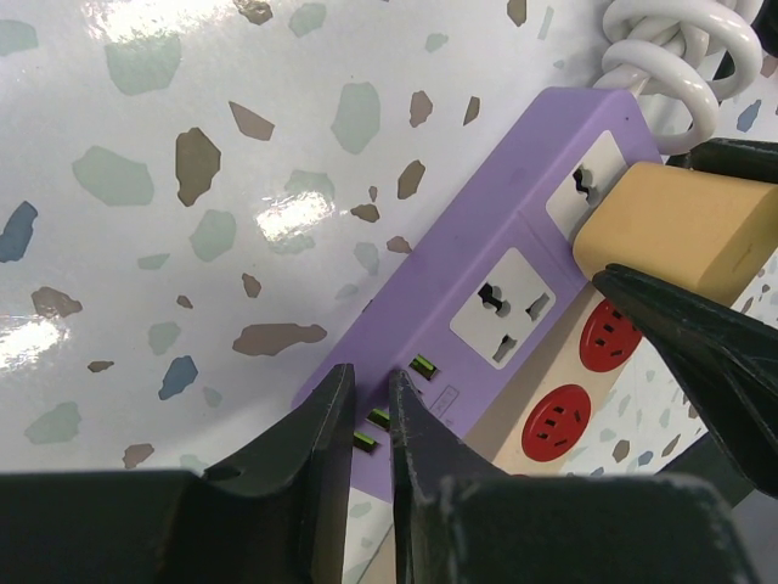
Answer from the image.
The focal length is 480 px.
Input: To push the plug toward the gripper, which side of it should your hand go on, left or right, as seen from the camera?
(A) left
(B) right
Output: (B) right
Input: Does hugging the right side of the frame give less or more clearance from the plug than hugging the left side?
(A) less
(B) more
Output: (A) less
